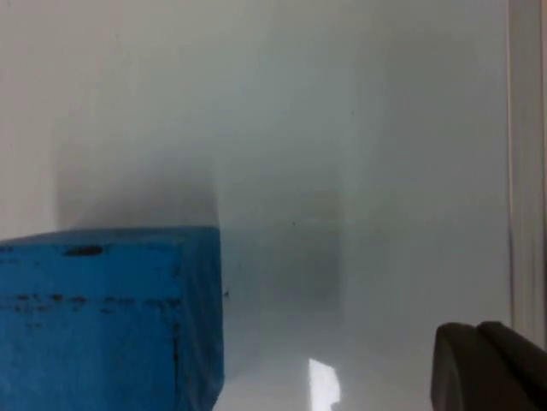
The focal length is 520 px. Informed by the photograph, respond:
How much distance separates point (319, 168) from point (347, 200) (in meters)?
0.01

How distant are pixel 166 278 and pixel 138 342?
0.051 ft

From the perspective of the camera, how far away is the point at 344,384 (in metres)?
0.16

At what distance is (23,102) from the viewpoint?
17.0 centimetres

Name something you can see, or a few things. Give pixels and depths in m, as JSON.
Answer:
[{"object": "blue cube", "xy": [107, 317], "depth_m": 0.117}]

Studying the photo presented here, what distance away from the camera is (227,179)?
6.47 inches

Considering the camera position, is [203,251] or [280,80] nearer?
[203,251]

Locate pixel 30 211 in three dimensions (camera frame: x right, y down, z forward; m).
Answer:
(-0.078, -0.003, 0.170)

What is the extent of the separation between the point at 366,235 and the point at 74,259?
8.5 cm

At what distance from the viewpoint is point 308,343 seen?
16.3 cm

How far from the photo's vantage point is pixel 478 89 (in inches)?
6.20

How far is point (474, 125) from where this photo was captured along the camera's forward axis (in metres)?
0.16

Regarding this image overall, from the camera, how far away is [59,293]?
118 mm

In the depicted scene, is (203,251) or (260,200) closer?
(203,251)

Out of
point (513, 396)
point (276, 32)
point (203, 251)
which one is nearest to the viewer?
point (513, 396)

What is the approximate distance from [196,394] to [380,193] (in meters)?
0.08

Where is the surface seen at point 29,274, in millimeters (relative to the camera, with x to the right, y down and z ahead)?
(-55, 12, 118)

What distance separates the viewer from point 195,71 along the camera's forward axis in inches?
6.47
